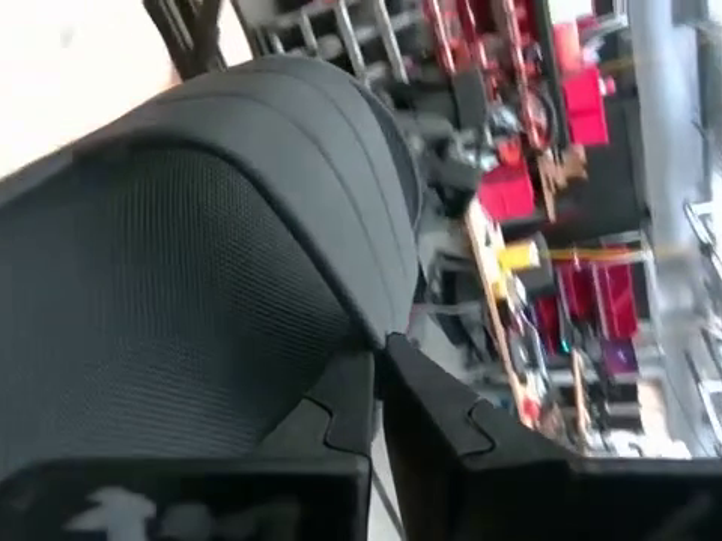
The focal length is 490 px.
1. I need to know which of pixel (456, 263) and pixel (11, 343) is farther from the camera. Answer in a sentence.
It would be pixel (456, 263).
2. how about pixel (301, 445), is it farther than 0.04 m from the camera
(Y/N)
Y
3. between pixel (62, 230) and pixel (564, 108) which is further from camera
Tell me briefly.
Looks like pixel (564, 108).
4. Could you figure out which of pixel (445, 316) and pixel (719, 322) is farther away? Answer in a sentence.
Pixel (719, 322) is the more distant one.
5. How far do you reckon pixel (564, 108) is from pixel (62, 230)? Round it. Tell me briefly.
roughly 2.1 m
